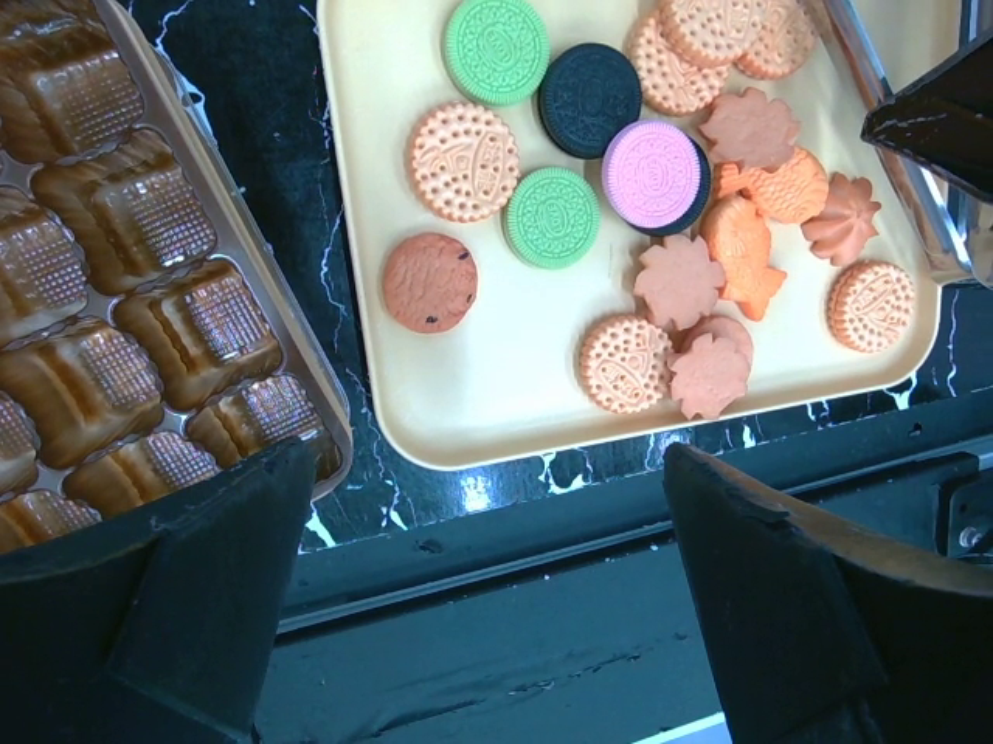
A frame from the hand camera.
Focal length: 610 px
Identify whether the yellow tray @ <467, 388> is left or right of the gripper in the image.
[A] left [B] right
[A]
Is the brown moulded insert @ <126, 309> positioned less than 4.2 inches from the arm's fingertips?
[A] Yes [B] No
[B]
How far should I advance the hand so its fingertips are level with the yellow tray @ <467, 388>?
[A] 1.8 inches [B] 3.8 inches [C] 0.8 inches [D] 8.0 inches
[B]
